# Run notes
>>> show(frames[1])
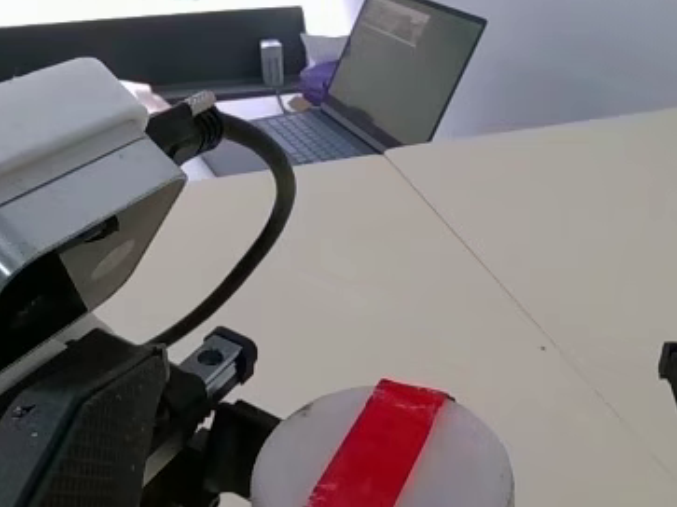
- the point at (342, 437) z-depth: 110 millimetres
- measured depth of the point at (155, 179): 119 millimetres
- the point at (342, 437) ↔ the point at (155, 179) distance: 51 millimetres
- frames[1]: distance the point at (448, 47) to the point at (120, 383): 921 millimetres
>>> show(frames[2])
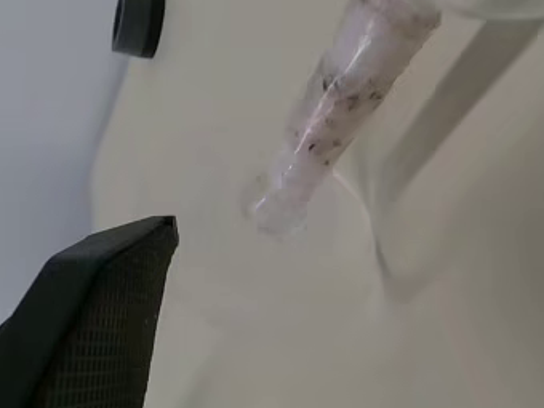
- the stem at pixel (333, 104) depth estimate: 151 millimetres
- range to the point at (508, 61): 134 millimetres
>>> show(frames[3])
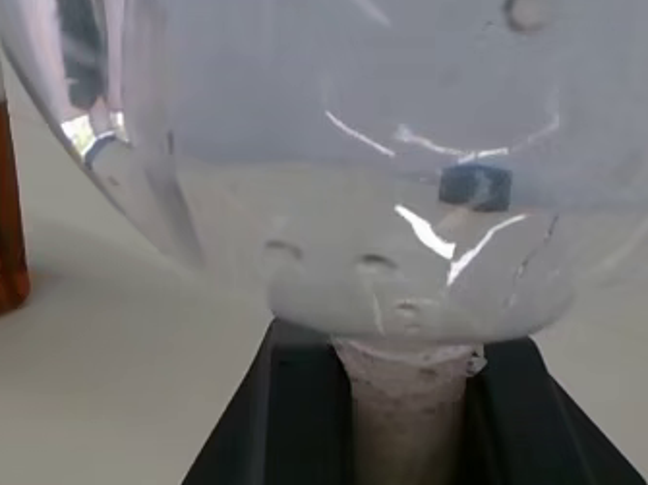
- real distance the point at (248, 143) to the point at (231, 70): 7 millimetres
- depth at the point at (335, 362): 70 millimetres
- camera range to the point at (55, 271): 266 millimetres
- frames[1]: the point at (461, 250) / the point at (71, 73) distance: 438 millimetres
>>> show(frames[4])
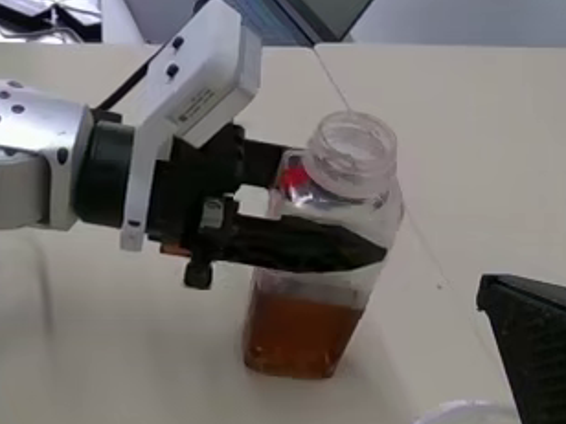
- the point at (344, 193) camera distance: 324 millimetres
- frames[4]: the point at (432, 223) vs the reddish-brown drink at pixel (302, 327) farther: The point at (432, 223)
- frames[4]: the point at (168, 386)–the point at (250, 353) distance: 48 millimetres
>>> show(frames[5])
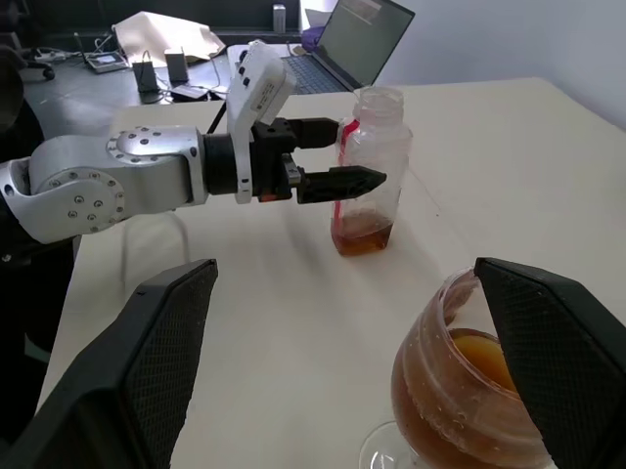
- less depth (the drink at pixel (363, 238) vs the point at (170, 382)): The point at (170, 382)
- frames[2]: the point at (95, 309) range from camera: 71 millimetres
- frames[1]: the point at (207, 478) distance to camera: 175 millimetres
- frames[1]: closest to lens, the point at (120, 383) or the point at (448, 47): The point at (120, 383)
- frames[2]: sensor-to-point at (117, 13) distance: 567 millimetres
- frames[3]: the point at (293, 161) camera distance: 71 millimetres
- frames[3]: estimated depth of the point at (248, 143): 72 millimetres
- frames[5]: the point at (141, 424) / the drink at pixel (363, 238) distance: 318 millimetres
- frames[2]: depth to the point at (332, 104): 151 millimetres
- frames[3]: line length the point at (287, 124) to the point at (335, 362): 22 millimetres
